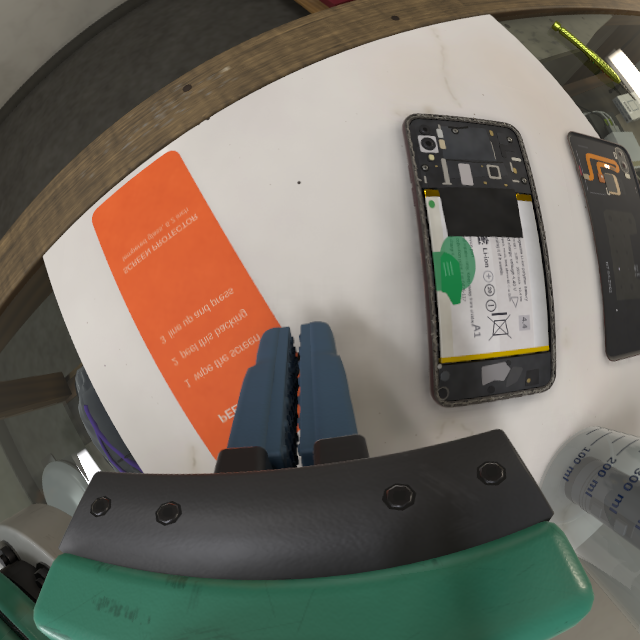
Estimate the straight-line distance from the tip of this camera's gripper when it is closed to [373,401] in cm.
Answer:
5.6

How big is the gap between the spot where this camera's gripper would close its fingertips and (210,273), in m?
0.068

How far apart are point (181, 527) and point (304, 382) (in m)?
0.050

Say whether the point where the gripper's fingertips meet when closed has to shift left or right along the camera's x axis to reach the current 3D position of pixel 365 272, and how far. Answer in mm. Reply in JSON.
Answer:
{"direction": "right", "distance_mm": 29}

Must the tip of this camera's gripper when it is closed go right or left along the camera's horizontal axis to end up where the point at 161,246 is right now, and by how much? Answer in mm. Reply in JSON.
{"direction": "left", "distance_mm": 76}

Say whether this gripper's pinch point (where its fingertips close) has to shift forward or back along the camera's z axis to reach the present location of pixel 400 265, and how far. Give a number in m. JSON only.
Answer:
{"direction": "forward", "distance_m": 0.035}

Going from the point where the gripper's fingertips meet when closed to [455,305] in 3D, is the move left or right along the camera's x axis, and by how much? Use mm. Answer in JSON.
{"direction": "right", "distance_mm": 72}

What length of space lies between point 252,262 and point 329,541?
0.138 meters

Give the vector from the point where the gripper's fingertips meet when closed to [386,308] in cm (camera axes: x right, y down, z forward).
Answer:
(3.9, -1.5, 3.5)

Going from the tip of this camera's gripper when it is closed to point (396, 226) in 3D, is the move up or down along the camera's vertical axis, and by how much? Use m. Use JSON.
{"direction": "up", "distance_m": 0.056}

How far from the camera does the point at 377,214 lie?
0.156 meters

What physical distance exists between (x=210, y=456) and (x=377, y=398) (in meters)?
0.091

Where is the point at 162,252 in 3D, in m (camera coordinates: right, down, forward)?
(-0.083, -0.036, 0.158)

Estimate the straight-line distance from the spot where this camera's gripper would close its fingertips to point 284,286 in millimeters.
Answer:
45

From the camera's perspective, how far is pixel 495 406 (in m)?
0.153

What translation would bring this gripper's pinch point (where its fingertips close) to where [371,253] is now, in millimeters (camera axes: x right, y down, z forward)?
(32, -42, 35)

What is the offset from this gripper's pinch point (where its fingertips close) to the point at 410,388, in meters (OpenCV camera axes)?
(0.052, 0.024, 0.034)

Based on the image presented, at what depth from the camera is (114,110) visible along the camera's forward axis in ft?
3.289

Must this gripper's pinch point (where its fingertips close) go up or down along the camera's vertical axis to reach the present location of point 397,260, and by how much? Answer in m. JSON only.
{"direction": "up", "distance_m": 0.038}

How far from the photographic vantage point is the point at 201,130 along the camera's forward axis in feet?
0.523
